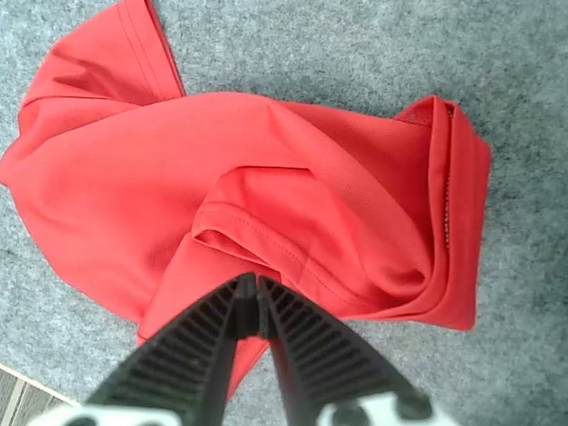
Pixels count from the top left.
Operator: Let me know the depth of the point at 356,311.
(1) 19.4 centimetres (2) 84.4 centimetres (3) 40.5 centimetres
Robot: 1
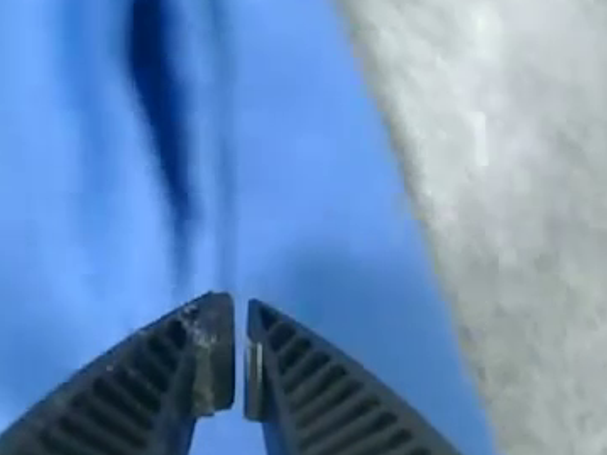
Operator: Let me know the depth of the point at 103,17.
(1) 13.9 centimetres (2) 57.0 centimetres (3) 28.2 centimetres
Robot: 1
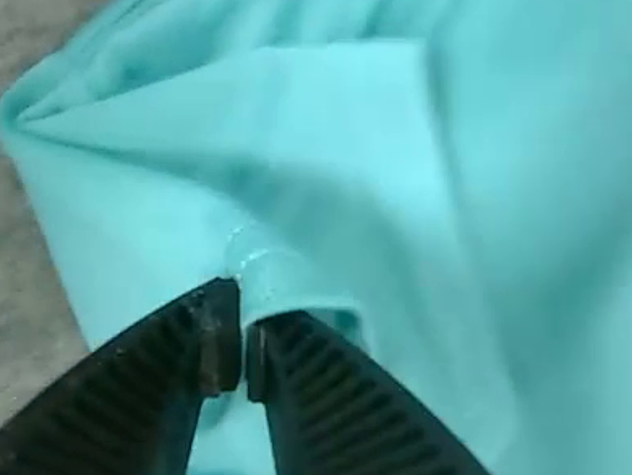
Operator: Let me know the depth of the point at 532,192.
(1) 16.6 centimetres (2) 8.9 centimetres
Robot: 1
